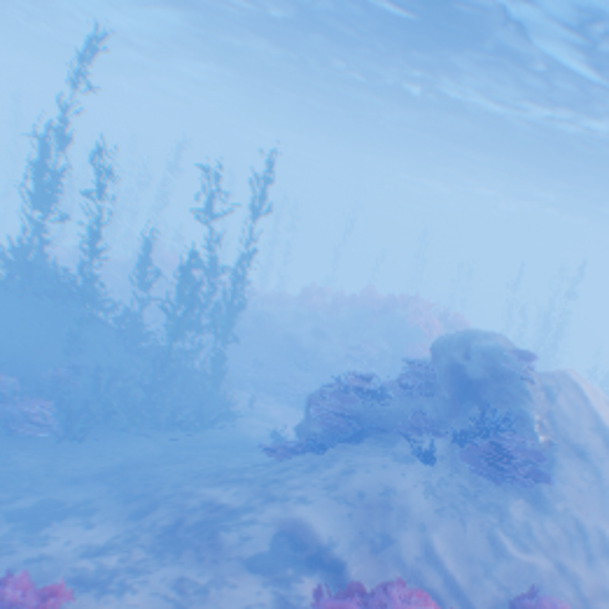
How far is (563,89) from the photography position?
2638 centimetres

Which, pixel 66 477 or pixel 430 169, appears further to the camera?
pixel 430 169

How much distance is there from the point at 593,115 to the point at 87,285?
747 inches

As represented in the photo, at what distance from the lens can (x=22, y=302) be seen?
2086cm

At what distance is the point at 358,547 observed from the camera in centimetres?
1175

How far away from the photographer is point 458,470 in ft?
44.6

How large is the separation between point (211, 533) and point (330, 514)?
2.02 metres

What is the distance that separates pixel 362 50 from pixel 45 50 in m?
38.2

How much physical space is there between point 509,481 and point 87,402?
415 inches

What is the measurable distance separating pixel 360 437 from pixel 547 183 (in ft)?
116

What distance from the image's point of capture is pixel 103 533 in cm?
1351

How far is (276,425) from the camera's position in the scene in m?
22.2

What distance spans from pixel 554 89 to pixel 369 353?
36.1 feet

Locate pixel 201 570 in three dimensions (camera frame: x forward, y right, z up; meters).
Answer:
(11.33, -1.58, -4.14)

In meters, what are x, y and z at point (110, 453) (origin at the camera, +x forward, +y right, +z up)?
(17.29, -4.25, -3.48)

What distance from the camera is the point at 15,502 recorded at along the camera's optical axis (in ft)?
49.2

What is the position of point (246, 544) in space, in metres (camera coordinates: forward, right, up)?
(11.88, -0.94, -3.94)

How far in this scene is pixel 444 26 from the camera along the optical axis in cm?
2457

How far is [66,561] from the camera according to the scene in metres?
12.6
